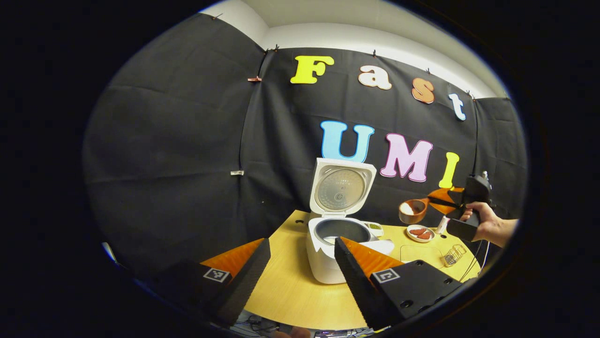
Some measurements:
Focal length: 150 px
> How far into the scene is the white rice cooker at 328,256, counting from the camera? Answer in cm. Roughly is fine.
roughly 31 centimetres
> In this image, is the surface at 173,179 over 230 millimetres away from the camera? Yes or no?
yes
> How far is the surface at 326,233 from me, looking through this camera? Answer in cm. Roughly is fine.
roughly 55 centimetres
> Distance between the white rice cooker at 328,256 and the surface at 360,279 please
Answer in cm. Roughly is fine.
roughly 29 centimetres
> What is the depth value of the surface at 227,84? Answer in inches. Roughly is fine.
roughly 26 inches
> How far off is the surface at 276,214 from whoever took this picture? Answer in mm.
roughly 1034 millimetres
